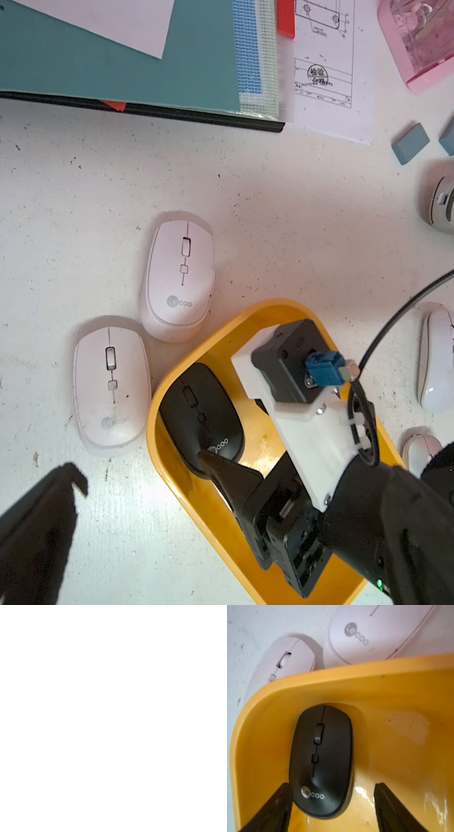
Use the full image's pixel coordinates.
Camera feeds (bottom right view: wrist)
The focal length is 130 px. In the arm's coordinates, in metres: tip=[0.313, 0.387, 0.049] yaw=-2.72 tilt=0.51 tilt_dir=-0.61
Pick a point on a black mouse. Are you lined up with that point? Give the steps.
Black mouse: pixel (321, 758)
Spot straight below the gripper: (339, 785)
Offset right in the picture ≈ -0.016 m
Offset up in the picture ≈ 0.017 m
Picture right, in the arm's axes = (cos(yaw), sin(yaw)) = (cos(-2.72), sin(-2.72)) = (-0.912, -0.409)
Picture up, in the arm's axes = (-sin(yaw), cos(yaw)) = (0.409, -0.912)
Move = offset right × picture right + offset up × picture up = -0.016 × (-0.912, -0.409) + 0.017 × (0.409, -0.912) = (0.022, -0.009) m
Goal = tip + move = (0.313, 0.387) + (0.022, -0.009) = (0.335, 0.378) m
Distance to move = √(0.022² + (-0.009)²) = 0.024 m
Lined up (within 0.02 m)? 0.024 ≥ 0.02, so no
